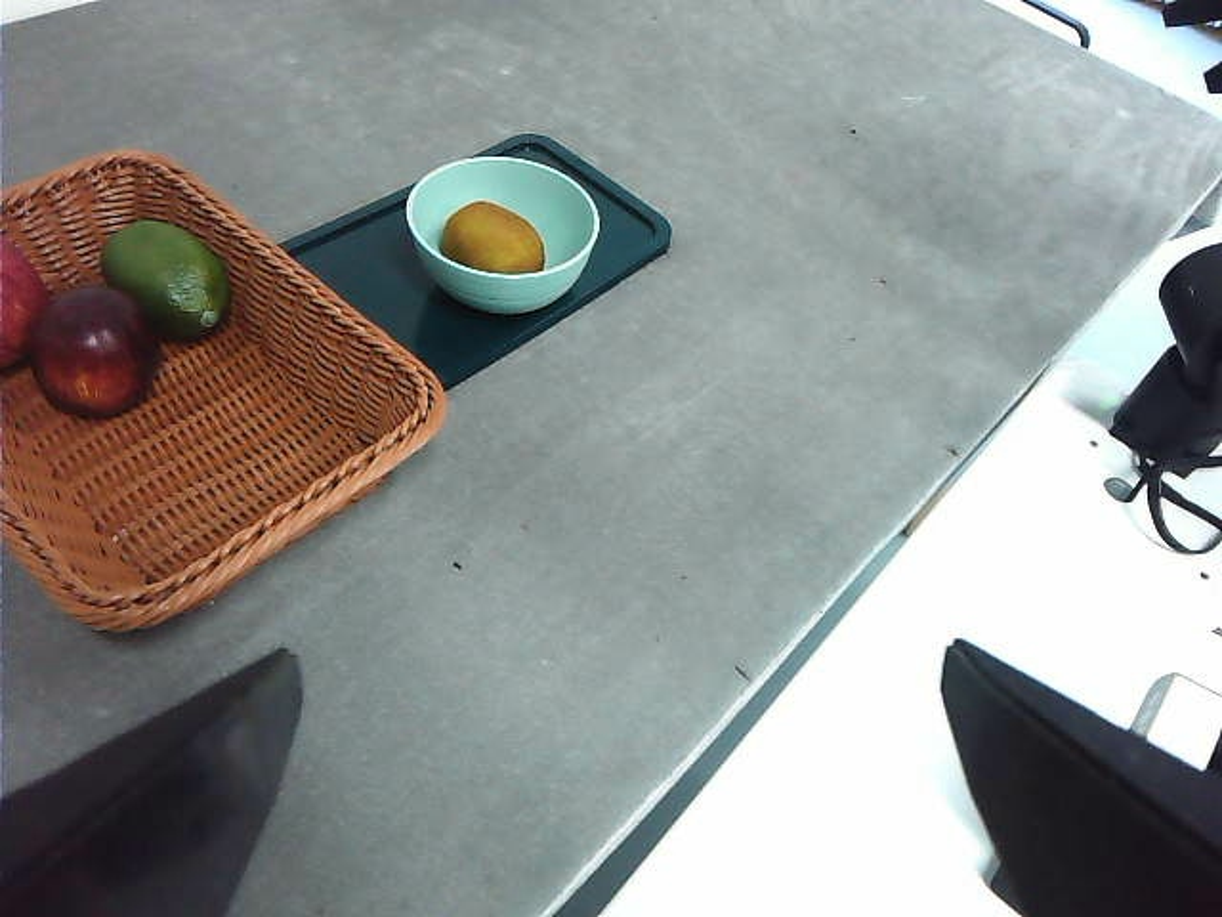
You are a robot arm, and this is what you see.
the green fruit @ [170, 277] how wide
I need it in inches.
1.9 inches.
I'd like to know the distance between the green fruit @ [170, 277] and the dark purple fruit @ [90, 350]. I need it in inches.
2.4 inches.
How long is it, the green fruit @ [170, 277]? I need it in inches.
2.9 inches.
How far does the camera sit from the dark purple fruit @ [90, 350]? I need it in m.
0.434 meters.
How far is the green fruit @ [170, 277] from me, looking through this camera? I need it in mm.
473 millimeters.
